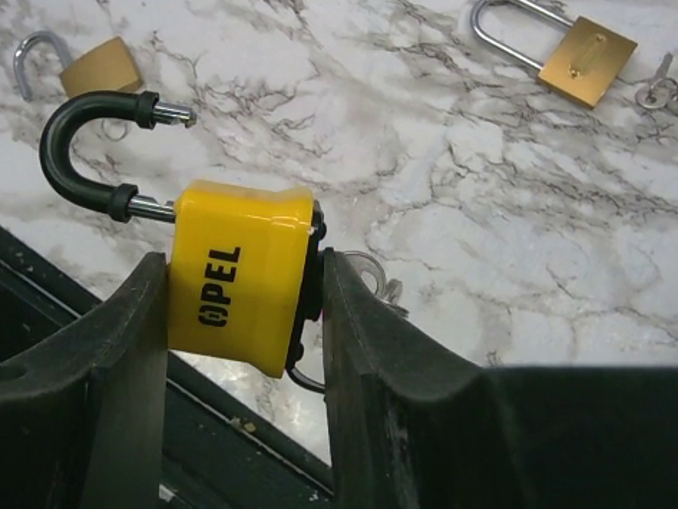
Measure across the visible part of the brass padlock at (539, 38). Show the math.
Real span ≈ 11.4 cm
Endpoints: (474, 6), (616, 77)
Span in the image = √((616 - 474)² + (77 - 6)²) = 159 px
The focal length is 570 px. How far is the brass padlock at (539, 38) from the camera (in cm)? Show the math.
Distance from the camera = focal length · real span / span in the image = 570 · 11.4 / 159 = 40.9 cm
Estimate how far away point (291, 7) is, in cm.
48.0
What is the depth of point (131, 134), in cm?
48.9
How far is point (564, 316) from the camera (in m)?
0.380
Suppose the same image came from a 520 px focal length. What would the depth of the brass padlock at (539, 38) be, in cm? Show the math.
Distance from the camera = focal length · real span / span in the image = 520 · 11.4 / 159 = 37.3 cm
